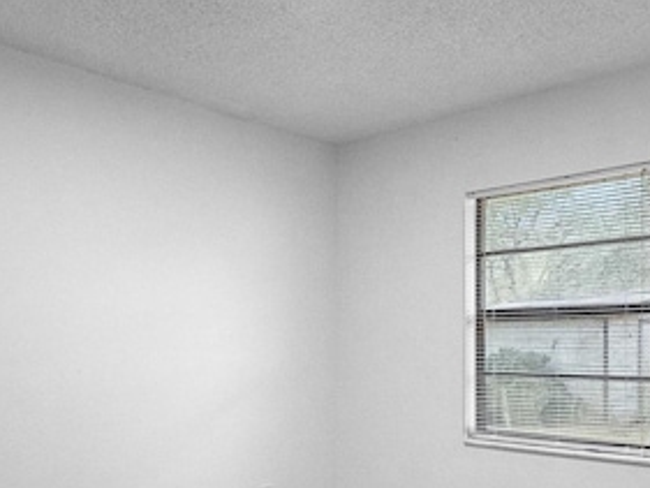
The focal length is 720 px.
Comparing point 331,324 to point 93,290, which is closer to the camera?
point 93,290

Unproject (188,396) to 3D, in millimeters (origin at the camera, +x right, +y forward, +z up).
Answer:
(-670, 3519, -759)

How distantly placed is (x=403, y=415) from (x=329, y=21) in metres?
2.12

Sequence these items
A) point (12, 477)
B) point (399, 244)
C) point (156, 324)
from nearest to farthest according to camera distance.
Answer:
point (12, 477), point (156, 324), point (399, 244)

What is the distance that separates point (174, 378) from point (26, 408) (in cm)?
74

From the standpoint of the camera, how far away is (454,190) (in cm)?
386

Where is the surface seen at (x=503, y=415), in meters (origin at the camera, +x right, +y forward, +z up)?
(0.92, 3.63, -0.89)

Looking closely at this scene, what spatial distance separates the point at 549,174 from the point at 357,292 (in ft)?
4.29

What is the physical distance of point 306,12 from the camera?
2.77 meters

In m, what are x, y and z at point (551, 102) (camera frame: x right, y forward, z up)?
(1.07, 3.51, 0.65)

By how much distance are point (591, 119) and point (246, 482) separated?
2.47m

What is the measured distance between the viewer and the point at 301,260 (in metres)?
4.18

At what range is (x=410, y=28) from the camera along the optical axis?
2.91 metres

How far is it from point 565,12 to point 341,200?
1.91m

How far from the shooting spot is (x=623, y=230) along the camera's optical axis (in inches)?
129

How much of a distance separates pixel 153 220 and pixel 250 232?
610mm

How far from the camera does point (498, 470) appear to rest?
138 inches

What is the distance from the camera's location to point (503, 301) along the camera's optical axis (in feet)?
12.1

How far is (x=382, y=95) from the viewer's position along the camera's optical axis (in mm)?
3634

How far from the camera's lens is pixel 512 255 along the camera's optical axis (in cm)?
368

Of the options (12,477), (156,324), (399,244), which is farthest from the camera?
(399,244)

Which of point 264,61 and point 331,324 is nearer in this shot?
point 264,61
